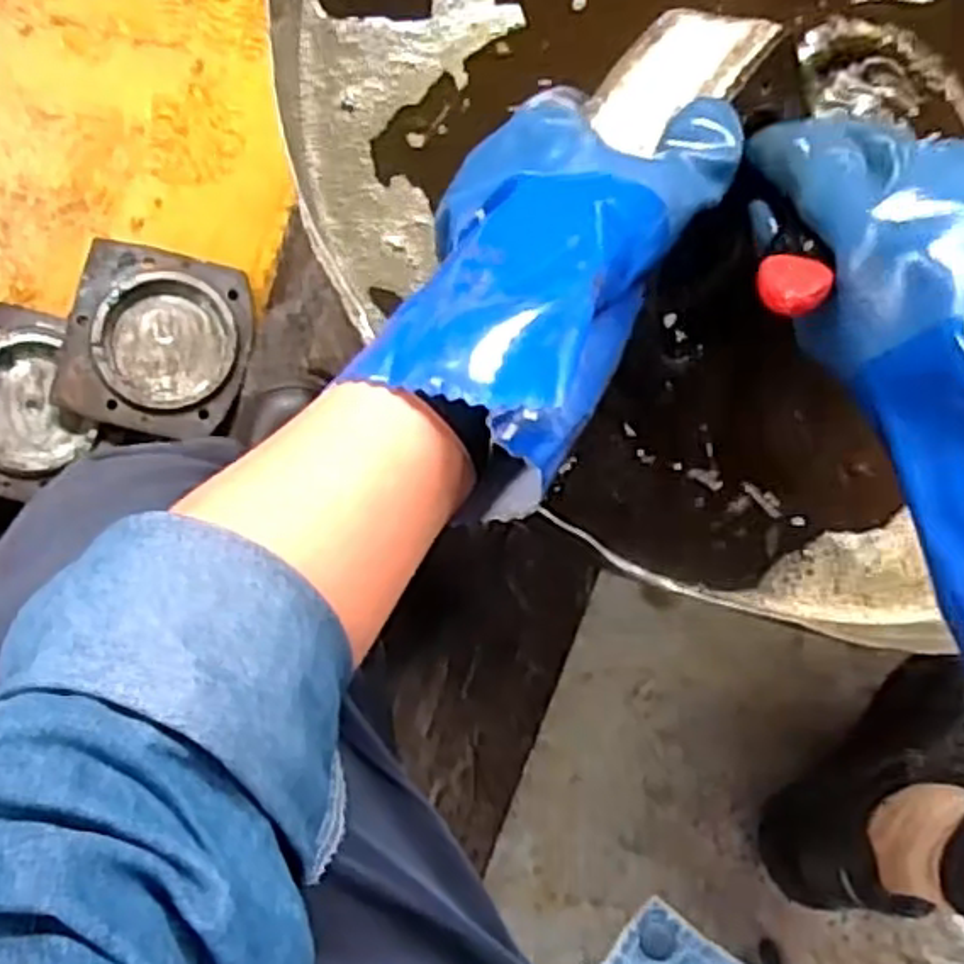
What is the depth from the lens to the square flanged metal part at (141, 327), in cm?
83.8
